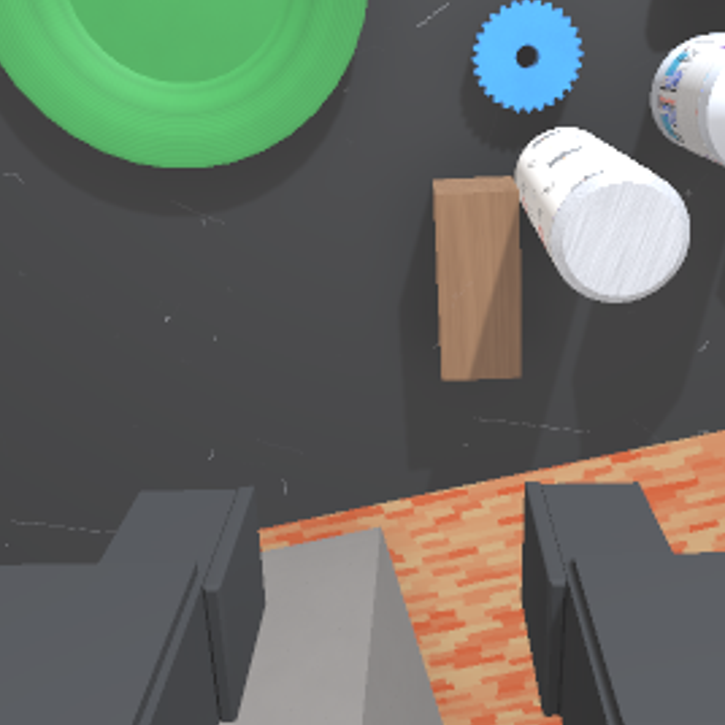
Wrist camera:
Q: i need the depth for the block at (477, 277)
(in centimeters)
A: 38.4 centimeters
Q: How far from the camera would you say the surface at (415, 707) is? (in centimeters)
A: 144.6 centimeters
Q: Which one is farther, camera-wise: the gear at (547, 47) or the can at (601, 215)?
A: The gear
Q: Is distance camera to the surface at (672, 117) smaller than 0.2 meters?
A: No
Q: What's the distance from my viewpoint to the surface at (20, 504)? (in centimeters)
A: 51.3 centimeters
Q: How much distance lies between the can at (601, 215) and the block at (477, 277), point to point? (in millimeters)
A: 116 millimeters
